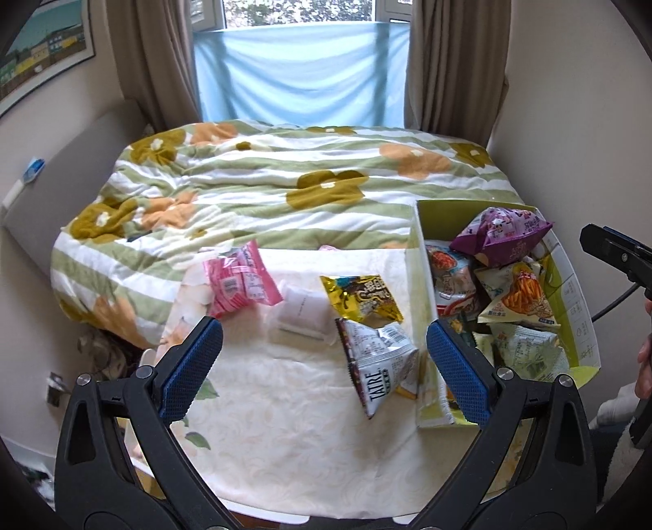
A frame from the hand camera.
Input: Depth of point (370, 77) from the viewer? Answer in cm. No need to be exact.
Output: ~119cm
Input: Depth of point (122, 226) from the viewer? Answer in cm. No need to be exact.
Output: ~73cm
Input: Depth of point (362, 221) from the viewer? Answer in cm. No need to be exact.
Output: ~74cm
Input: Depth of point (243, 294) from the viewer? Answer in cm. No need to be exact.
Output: ~34cm
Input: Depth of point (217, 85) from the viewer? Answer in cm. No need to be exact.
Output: ~120cm
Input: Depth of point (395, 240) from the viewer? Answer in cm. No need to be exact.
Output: ~71cm
